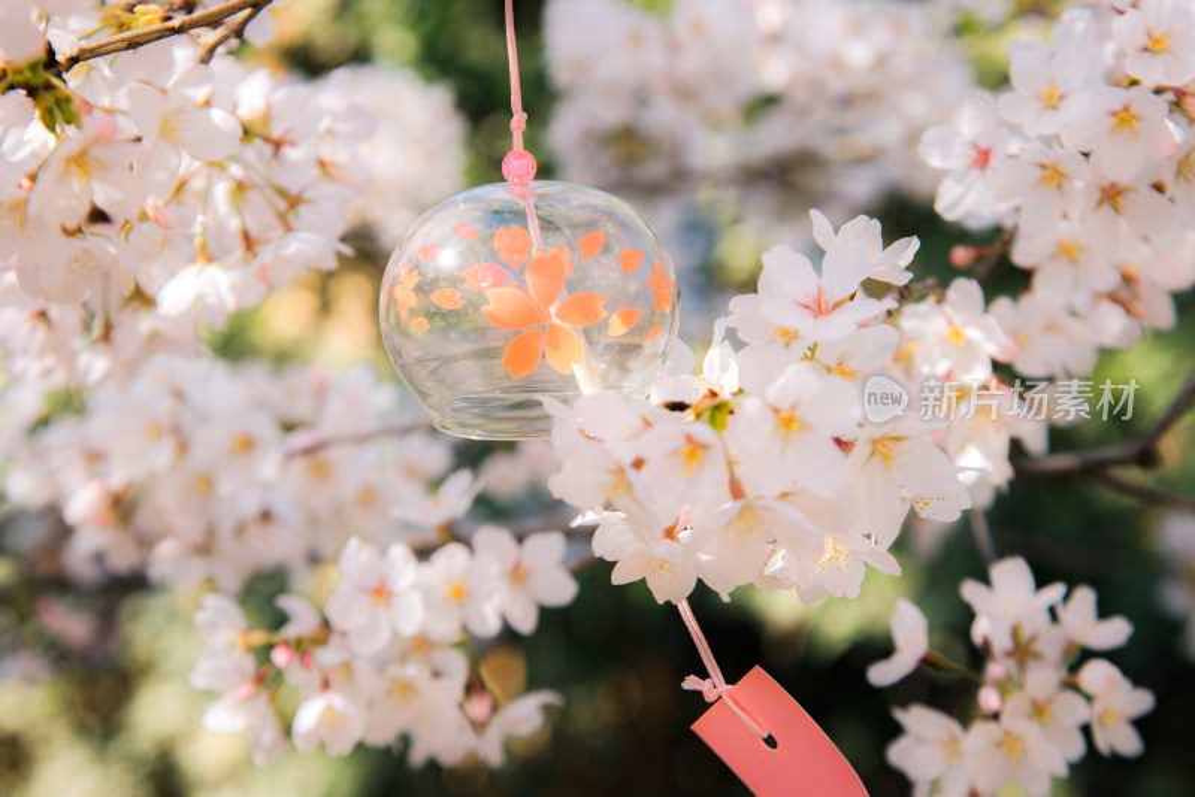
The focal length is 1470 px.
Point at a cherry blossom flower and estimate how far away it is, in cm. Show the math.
Pixel: (375, 596)
Endpoints: (369, 654), (377, 549)
Size in the image = √((377 − 369)² + (654 − 549)²) = 105 px
True size ≈ 3.5 cm
Depth = focal length × true size / size in the image = 1470 × 3.5 / 105 = 49.0 cm
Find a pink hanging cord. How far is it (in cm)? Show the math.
Pixel: (714, 670)
Endpoints: (677, 605), (761, 738)
Size in the image = √((761 − 677)² + (738 − 605)²) = 157 px
True size ≈ 3.7 cm
Depth = focal length × true size / size in the image = 1470 × 3.7 / 157 = 34.6 cm
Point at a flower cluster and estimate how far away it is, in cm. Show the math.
Pixel: (764, 442)
Endpoints: (614, 570), (916, 248)
Size in the image = √((916 − 614)² + (570 − 248)²) = 441 px
True size ≈ 9.7 cm
Depth = focal length × true size / size in the image = 1470 × 9.7 / 441 = 32.3 cm
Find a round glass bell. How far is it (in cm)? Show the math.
Pixel: (526, 306)
Endpoints: (383, 339), (672, 270)
Size in the image = √((672 − 383)² + (339 − 270)²) = 297 px
True size ≈ 7.4 cm
Depth = focal length × true size / size in the image = 1470 × 7.4 / 297 = 36.6 cm
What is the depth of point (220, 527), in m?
0.670
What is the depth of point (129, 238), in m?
0.386
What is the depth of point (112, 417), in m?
0.654
